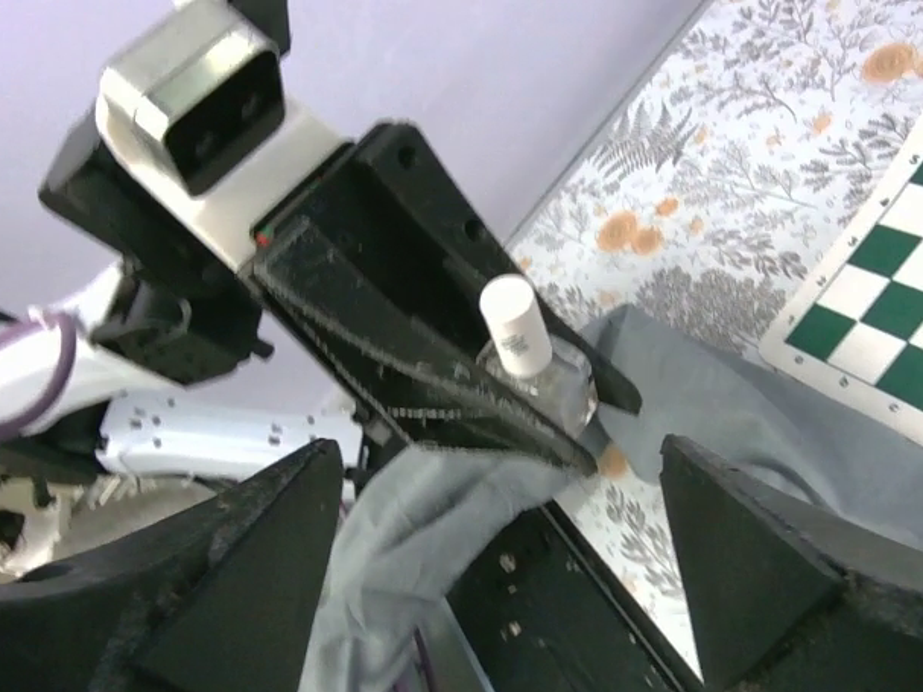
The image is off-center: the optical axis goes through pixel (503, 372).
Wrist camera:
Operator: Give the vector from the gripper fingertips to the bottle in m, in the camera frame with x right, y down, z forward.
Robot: [0.009, -0.023, 0.047]
